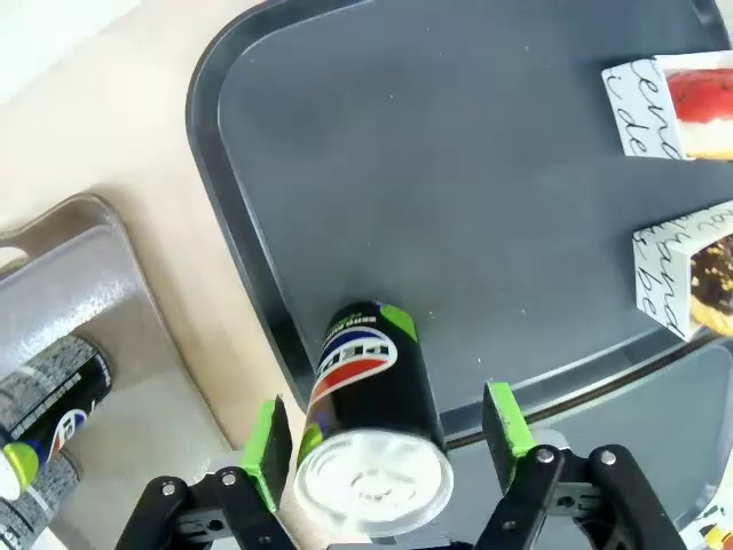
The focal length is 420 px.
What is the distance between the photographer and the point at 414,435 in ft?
0.386

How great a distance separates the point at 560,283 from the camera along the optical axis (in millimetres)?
222

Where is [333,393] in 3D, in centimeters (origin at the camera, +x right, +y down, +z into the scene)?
(-1.2, 4.1, 14.7)

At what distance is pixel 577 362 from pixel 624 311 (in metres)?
0.045

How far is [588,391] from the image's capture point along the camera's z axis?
0.803 feet

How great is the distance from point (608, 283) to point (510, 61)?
0.461 ft

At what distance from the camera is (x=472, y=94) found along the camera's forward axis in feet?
0.628

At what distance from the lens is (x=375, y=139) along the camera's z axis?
0.653 feet

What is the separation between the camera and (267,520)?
0.095 m

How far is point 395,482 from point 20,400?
18.8 centimetres

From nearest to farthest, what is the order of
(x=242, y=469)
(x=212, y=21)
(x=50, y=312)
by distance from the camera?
(x=242, y=469), (x=212, y=21), (x=50, y=312)

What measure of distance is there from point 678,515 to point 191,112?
0.550 m

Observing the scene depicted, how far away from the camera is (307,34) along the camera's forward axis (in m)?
0.183

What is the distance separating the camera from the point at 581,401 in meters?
0.247

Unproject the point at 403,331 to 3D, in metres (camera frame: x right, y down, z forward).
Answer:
(0.017, 0.024, 0.193)

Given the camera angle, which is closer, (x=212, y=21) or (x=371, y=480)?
(x=371, y=480)

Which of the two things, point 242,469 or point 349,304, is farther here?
point 349,304

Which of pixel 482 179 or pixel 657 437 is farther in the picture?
pixel 657 437

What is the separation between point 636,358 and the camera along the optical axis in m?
0.238

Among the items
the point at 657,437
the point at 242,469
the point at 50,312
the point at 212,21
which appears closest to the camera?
the point at 242,469

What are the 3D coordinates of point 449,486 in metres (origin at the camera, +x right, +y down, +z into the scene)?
(0.027, 0.066, 0.121)

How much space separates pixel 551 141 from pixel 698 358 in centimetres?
20.8

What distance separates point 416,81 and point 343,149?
51 mm
